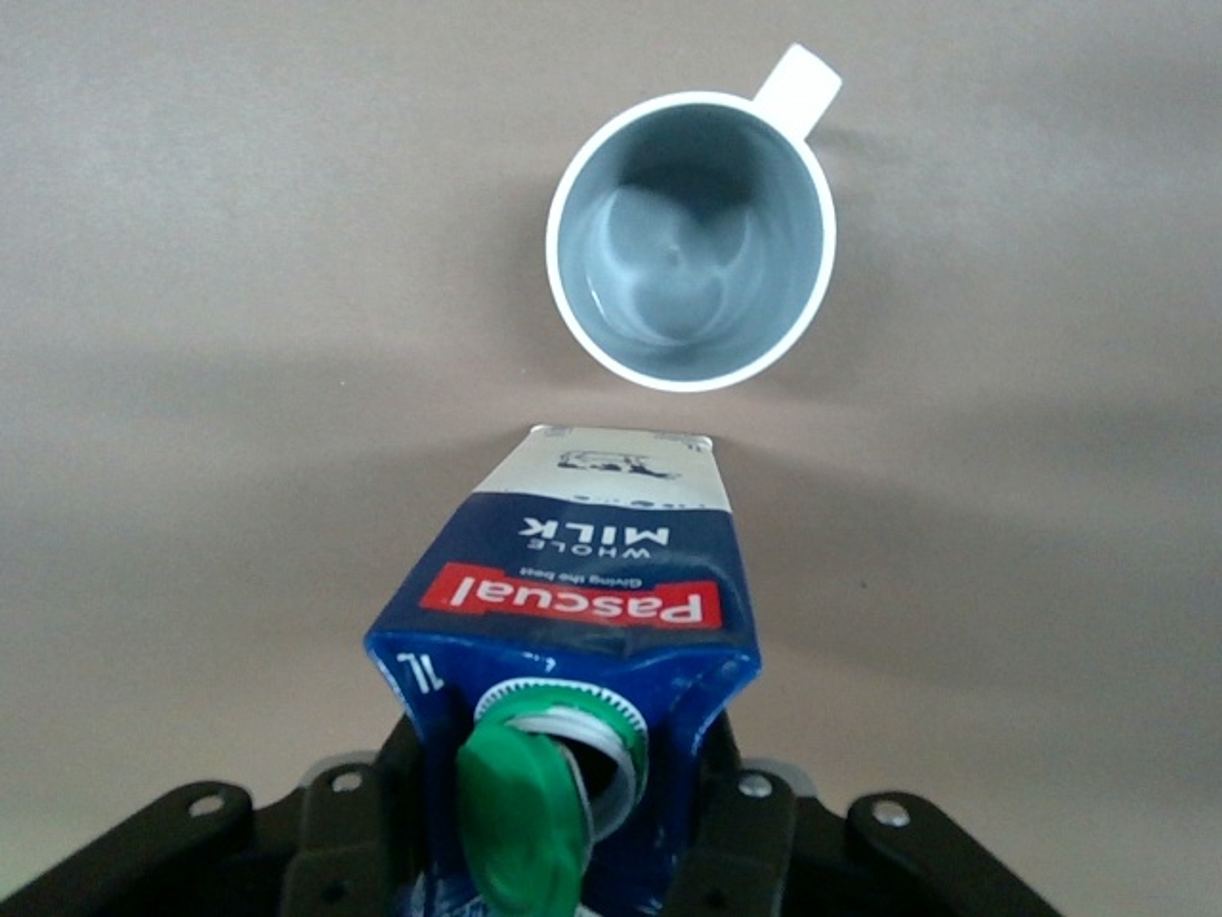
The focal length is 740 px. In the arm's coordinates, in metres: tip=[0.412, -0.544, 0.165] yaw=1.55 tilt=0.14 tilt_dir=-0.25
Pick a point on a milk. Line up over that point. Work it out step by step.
Milk: at (573, 574)
Going straight down, the gripper lands at: (605, 522)
Error right in the picture ≈ 0.002 m
Error up in the picture ≈ 0.042 m (measured in the arm's xy plane; from this camera angle, the point appears below the landing spot)
Picture right, in the arm's axes = (cos(yaw), sin(yaw)) = (cos(1.55), sin(1.55)) = (0.021, 1.000)
Picture up, in the arm's axes = (-sin(yaw), cos(yaw)) = (-1.000, 0.021)
Move = error right × picture right + error up × picture up = 0.002 × (0.021, 1.000) + 0.042 × (-1.000, 0.021) = (-0.042, 0.003) m
Target = tip + move = (0.412, -0.544) + (-0.042, 0.003) = (0.370, -0.541) m
Length of the move = √((-0.042)² + 0.003²) = 0.042 m
Lined up to begin with (within 0.02 m)? 0.042 ≥ 0.02, so no
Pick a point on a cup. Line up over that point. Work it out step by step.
Cup: at (690, 239)
Going straight down, the gripper lands at: (605, 522)
Error right in the picture ≈ 0.038 m
Error up in the picture ≈ 0.120 m
Picture right, in the arm's axes = (cos(yaw), sin(yaw)) = (cos(1.55), sin(1.55)) = (0.021, 1.000)
Picture up, in the arm's axes = (-sin(yaw), cos(yaw)) = (-1.000, 0.021)
Move = error right × picture right + error up × picture up = 0.038 × (0.021, 1.000) + 0.120 × (-1.000, 0.021) = (-0.119, 0.041) m
Target = tip + move = (0.412, -0.544) + (-0.119, 0.041) = (0.293, -0.503) m
Length of the move = √((-0.119)² + 0.041²) = 0.126 m
Lined up to begin with (within 0.02 m)? 0.126 ≥ 0.02, so no
